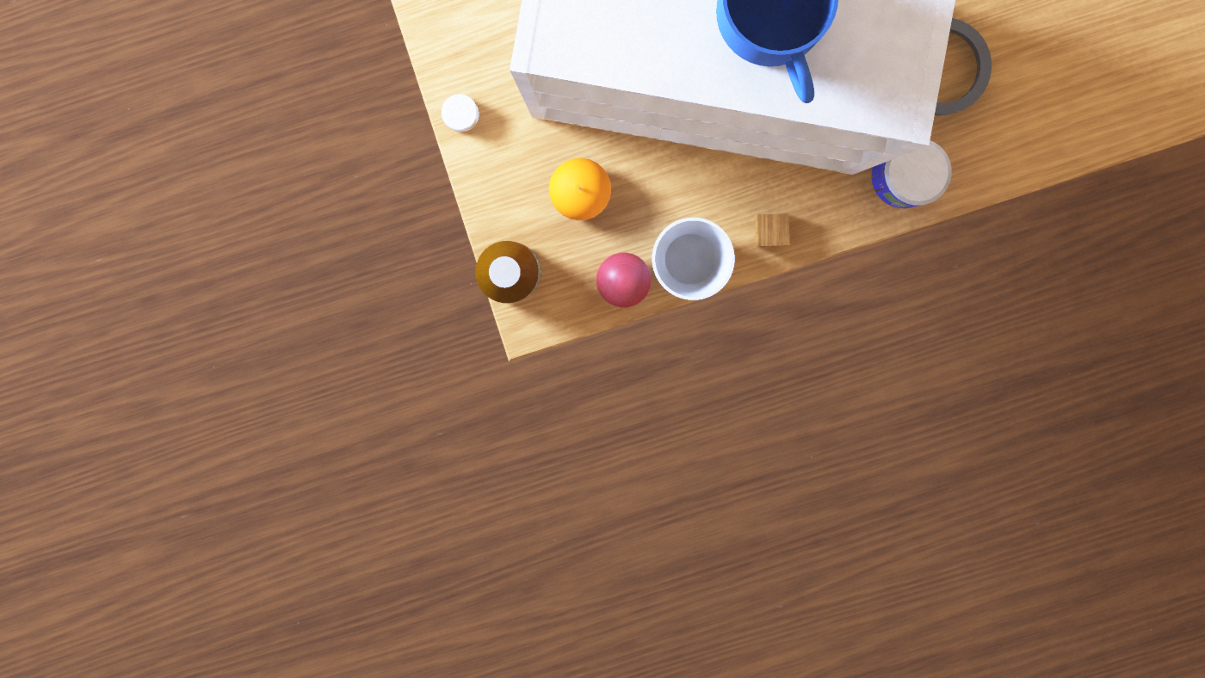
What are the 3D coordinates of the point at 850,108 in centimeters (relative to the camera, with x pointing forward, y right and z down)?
(186.4, 19.6, -18.2)

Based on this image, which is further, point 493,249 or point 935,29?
point 493,249

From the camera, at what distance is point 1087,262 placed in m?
3.25

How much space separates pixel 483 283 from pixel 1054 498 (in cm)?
123.4

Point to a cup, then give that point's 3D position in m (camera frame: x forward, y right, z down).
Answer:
(693, 258), at (2.439, 0.094, -0.083)

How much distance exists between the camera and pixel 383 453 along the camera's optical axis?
10.705 feet

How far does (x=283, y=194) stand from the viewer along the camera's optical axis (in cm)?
325.3

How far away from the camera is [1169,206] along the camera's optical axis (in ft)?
10.67

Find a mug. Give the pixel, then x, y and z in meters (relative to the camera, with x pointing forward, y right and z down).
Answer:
(777, 33), at (1.859, 0.138, -0.240)

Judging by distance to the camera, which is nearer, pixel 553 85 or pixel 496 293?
pixel 553 85

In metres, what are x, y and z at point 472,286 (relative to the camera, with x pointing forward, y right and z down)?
(3.256, -0.180, -0.072)

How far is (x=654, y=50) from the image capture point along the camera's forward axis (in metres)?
1.86

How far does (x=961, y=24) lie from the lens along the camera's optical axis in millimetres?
2412

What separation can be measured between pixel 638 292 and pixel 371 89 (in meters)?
0.97

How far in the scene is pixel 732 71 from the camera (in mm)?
1864

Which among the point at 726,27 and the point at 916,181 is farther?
the point at 916,181

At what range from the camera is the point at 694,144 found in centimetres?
242.6

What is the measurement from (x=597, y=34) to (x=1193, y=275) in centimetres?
162.1

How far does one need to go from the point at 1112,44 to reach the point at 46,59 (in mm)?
1526
